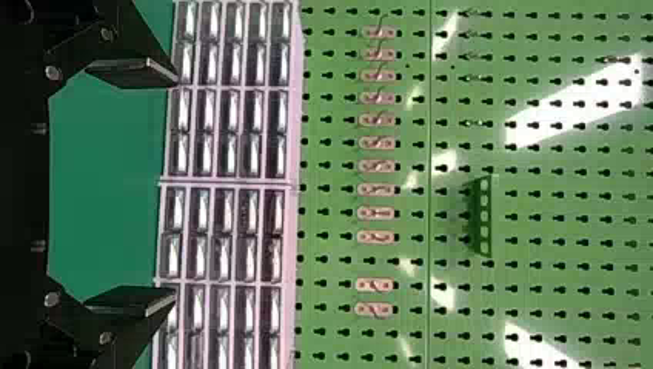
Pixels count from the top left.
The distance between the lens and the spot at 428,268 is 0.689 m.
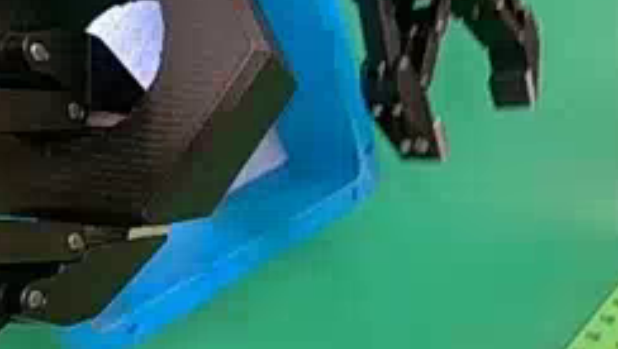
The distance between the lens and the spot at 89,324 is 0.317 m.
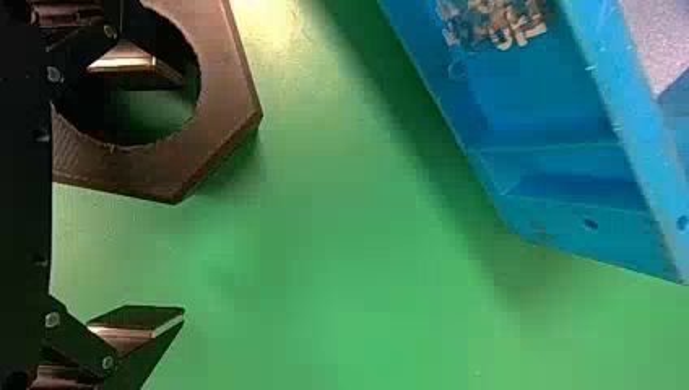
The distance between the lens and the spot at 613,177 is 0.149 m.
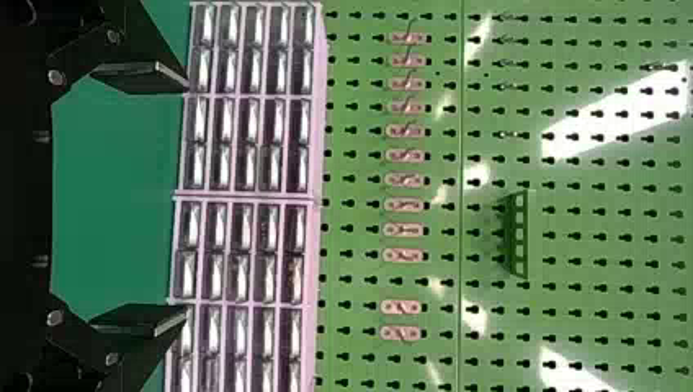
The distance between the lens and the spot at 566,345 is 0.668 m.
